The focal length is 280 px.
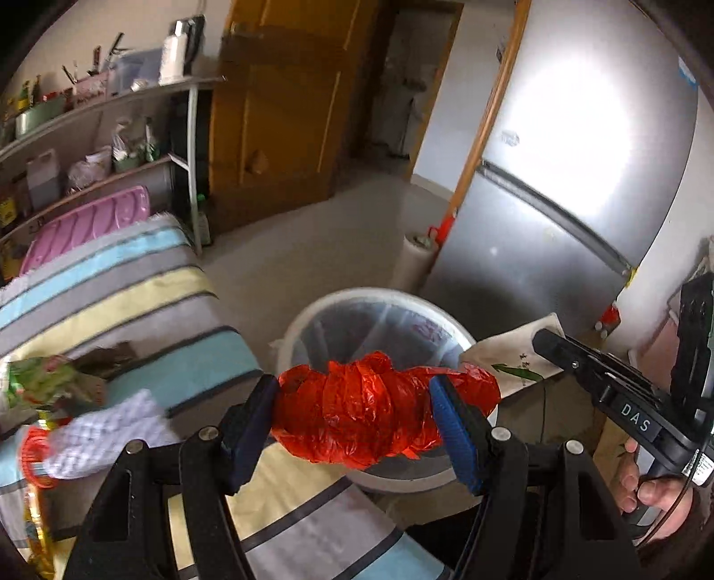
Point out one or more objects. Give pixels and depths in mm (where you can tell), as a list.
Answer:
- silver fridge (580, 178)
- metal shelf rack (193, 141): 693 mm
- pink box (89, 223)
- crumpled red plastic bag (357, 415): 98 mm
- wooden door (276, 111): 959 mm
- white checked cloth (107, 428)

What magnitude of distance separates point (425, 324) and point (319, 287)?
0.736 meters

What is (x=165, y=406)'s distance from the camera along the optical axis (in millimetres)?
154

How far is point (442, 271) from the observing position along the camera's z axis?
759 millimetres

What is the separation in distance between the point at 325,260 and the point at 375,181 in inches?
52.04

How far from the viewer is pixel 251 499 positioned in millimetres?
129

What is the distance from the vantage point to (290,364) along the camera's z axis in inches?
10.13

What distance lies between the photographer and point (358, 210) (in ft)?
5.338

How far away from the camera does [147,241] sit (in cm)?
27.2

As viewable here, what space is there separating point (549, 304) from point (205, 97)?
137.4cm

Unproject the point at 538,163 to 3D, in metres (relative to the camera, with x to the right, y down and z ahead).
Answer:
(0.417, -0.324, 0.452)

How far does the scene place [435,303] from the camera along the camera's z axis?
2.697ft

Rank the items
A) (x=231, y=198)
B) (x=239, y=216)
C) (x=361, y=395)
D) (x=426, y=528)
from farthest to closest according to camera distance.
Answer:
(x=239, y=216) > (x=231, y=198) > (x=426, y=528) > (x=361, y=395)

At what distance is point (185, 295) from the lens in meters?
0.230

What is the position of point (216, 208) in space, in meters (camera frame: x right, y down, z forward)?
(-0.609, -0.438, 1.061)

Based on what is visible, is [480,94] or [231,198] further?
[480,94]

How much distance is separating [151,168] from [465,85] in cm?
232.1

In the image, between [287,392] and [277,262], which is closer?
[287,392]
